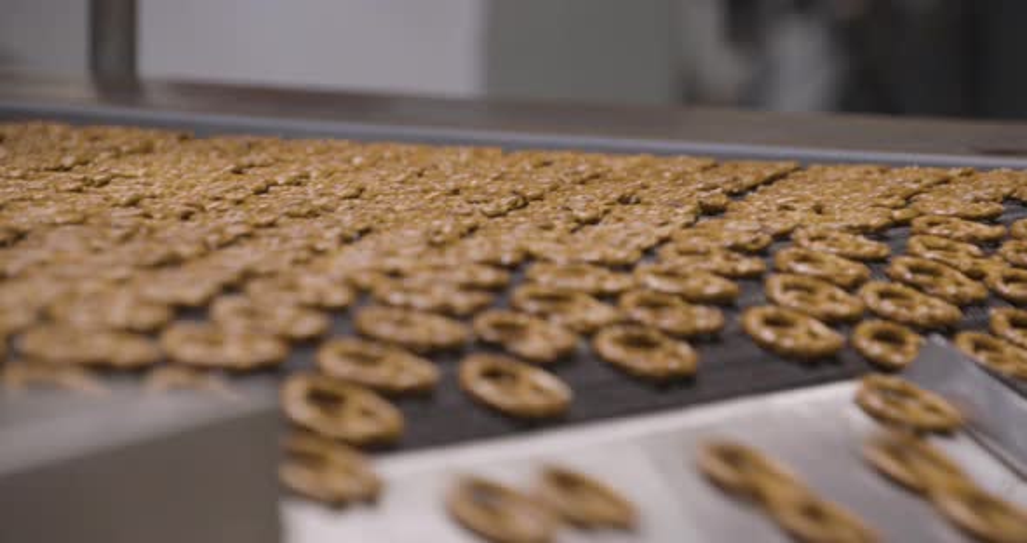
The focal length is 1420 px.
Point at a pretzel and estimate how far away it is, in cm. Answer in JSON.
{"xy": [87, 347], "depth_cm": 49.7}
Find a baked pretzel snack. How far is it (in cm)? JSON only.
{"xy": [340, 409], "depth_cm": 49.6}
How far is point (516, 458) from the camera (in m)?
0.49
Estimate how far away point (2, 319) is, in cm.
52.3
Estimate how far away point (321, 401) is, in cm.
50.3
